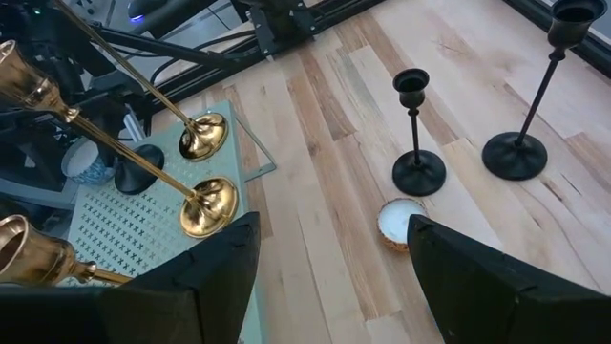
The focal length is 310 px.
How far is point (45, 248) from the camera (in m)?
0.140
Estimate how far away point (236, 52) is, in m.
0.708
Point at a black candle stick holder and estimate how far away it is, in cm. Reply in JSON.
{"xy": [514, 154], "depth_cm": 37.3}
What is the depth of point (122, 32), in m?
0.568
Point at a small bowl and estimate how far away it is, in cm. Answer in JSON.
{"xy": [83, 168], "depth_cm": 36.7}
